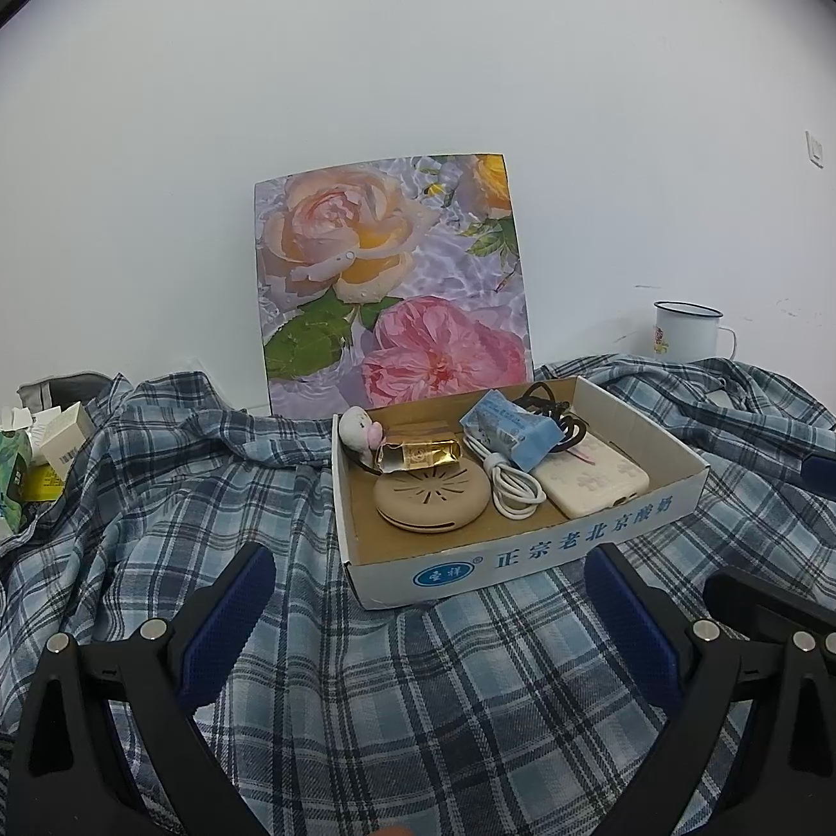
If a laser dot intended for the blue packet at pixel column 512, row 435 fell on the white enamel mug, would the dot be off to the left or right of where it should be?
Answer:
right
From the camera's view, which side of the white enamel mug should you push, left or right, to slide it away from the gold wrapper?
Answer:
left
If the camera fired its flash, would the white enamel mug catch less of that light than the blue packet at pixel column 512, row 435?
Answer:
yes
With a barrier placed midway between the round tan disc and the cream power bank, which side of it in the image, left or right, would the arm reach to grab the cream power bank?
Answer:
right
